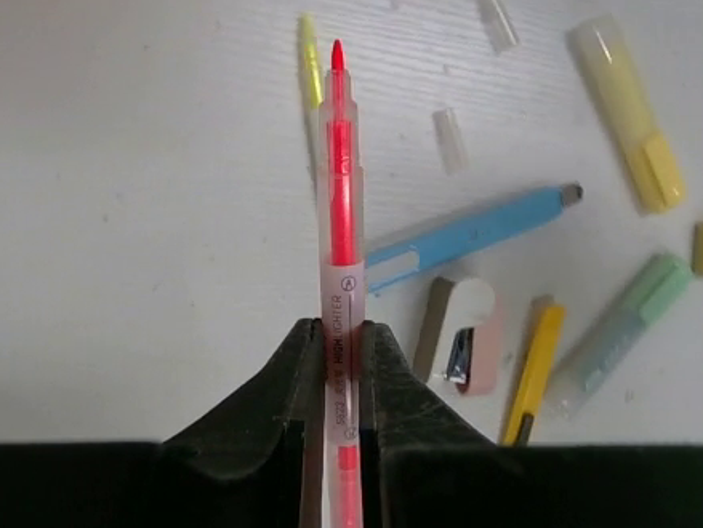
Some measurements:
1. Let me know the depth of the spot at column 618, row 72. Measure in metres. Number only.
0.340
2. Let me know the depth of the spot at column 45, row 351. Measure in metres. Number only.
0.292
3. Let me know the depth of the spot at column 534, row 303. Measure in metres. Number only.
0.353
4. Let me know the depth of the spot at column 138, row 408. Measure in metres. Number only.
0.305
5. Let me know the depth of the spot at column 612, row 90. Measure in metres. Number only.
0.342
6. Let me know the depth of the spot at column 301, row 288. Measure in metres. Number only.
0.318
